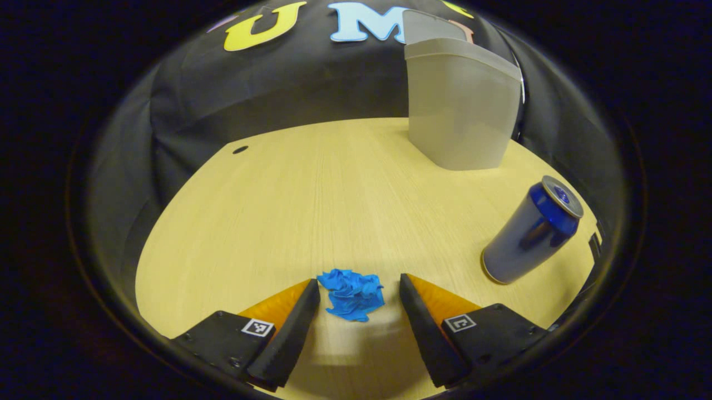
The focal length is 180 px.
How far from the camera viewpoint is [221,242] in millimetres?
195

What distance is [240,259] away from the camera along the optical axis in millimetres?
176

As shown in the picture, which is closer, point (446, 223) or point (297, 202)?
point (446, 223)

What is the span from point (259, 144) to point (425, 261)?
1.862ft

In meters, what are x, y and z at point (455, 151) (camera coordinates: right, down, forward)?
(0.176, -0.109, 0.263)

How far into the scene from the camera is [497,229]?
0.603 ft

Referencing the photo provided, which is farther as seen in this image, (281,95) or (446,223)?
(281,95)

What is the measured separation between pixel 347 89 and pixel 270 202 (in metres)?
0.550

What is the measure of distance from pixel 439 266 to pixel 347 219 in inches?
4.92

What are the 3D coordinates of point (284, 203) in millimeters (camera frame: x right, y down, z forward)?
(-105, -4, 250)

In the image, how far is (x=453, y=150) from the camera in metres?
0.264

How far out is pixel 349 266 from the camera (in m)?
0.169

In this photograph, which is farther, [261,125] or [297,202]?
[261,125]

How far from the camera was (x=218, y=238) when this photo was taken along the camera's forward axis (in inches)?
7.90

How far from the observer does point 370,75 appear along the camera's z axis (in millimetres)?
475

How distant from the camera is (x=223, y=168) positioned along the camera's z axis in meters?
0.378

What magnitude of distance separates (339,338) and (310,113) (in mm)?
710
